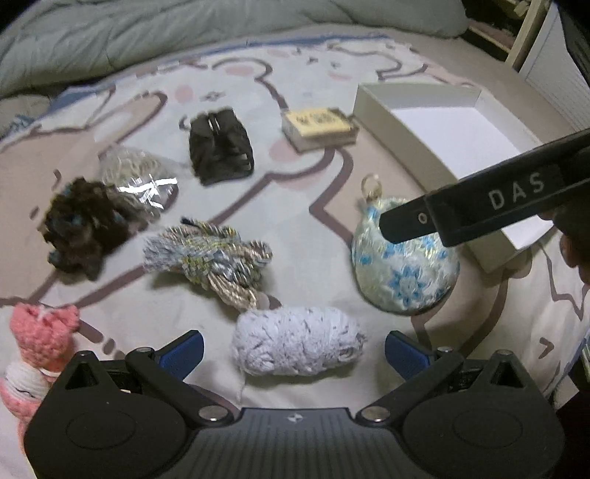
- Say which is nearer to the lens: the pale lilac yarn ball or the dark brown scrunchie.
- the pale lilac yarn ball
- How long is the pale lilac yarn ball at its longest point? No need to be exact.
- roughly 3 in
- Find the real distance, not the image one, between the dark brown scrunchie at pixel (81, 228) and the pale lilac yarn ball at pixel (297, 342). No need to be exact.
- roughly 8 in
- need distance the pouch at pixel (403, 265) to the yellow card box at pixel (318, 127)
No need to be exact.
- roughly 7 in
- How far away does the patterned blanket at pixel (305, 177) sit from the point where this was shot? No need to be exact.
- roughly 10 in
